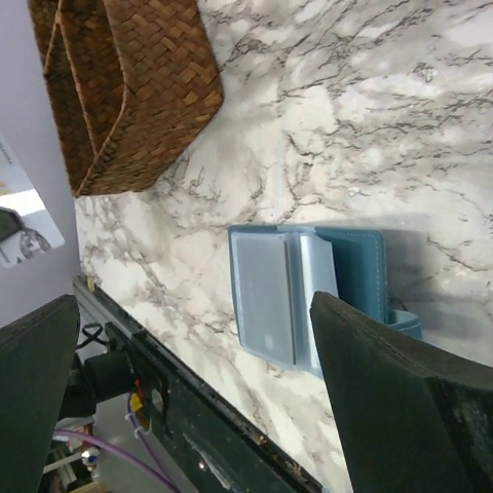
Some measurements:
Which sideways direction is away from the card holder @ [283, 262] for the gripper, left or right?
left

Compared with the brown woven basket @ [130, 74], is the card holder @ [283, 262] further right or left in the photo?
right

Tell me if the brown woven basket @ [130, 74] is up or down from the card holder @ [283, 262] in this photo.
up

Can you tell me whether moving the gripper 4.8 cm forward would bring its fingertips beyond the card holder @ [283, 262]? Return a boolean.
false

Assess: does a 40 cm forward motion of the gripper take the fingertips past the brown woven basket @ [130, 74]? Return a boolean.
true

